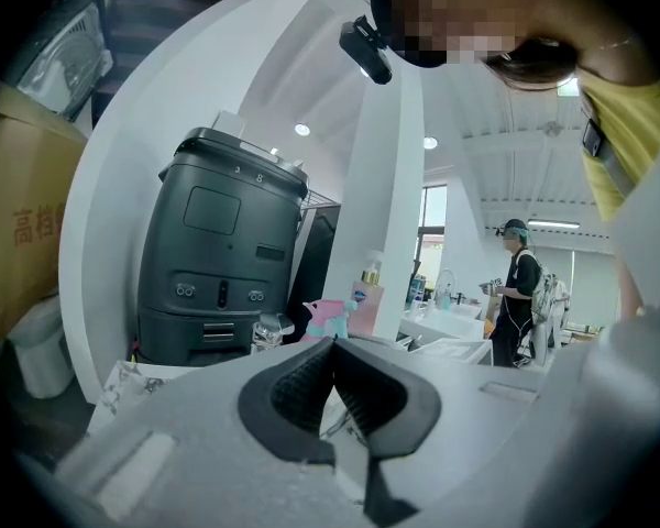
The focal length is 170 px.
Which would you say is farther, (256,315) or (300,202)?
(300,202)

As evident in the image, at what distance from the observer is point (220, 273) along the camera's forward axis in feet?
1.522

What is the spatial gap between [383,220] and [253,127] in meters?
6.405

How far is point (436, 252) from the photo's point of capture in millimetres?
5003

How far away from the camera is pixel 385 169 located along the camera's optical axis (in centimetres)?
47.9

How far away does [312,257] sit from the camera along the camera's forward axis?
894 millimetres

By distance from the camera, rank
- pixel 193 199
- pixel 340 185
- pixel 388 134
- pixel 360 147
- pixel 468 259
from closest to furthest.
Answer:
pixel 193 199, pixel 388 134, pixel 360 147, pixel 468 259, pixel 340 185

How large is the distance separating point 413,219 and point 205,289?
2.372ft

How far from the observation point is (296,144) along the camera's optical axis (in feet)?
16.495

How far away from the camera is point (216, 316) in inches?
18.37

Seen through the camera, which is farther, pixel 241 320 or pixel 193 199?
pixel 241 320

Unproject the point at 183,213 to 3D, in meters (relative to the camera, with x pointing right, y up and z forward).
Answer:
(-0.422, 0.141, 0.373)

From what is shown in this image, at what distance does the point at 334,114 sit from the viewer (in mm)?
3980

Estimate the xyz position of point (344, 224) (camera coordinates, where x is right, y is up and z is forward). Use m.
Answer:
(0.055, 0.144, 0.599)

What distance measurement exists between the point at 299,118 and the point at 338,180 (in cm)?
276.2

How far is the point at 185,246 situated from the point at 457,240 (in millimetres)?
5967

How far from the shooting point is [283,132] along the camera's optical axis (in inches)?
181.03
